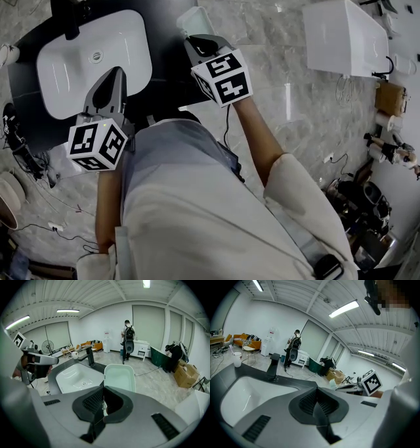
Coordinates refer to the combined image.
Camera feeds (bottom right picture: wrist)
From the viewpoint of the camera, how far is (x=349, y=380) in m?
3.223

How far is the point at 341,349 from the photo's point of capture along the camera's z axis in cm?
387.9

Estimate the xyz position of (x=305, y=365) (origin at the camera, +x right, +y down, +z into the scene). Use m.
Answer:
(-0.640, 0.140, 3.016)

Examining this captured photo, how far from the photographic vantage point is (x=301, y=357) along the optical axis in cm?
227.7

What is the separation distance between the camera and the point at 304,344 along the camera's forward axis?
2.678 metres

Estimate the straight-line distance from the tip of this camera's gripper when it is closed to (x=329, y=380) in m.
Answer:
2.696

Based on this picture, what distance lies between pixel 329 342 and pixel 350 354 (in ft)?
8.866

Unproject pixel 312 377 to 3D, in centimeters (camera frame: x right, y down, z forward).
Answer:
(-16.8, 63.0, 215.5)

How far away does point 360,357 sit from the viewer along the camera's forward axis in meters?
3.325

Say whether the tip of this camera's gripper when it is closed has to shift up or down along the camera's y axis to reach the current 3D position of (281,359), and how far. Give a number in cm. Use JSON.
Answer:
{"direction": "up", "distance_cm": 24.3}

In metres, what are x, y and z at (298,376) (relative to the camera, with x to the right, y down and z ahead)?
(-0.661, 0.485, 1.736)

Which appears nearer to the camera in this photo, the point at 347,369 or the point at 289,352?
the point at 289,352

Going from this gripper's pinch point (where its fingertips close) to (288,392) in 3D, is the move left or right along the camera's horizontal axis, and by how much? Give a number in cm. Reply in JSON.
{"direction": "left", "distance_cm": 19.7}

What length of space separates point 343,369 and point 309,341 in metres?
4.131

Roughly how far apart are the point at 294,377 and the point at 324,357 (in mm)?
2478

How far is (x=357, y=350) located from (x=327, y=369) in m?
3.365

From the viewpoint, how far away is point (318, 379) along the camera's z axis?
7.242 feet

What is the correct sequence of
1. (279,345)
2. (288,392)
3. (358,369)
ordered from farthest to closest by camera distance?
(358,369)
(279,345)
(288,392)

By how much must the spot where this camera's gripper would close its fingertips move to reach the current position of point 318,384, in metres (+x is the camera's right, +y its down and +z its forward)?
(0.074, 0.778, 1.695)

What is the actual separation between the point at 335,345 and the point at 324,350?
1075mm

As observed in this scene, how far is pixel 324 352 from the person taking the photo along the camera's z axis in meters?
3.334

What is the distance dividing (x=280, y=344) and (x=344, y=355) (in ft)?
15.364

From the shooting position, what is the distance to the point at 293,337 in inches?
63.11

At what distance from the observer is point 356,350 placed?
3579mm

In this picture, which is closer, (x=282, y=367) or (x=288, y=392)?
(x=288, y=392)

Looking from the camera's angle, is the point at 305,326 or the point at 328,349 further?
the point at 328,349

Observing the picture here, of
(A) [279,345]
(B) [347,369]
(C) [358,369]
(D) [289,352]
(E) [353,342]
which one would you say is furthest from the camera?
(B) [347,369]
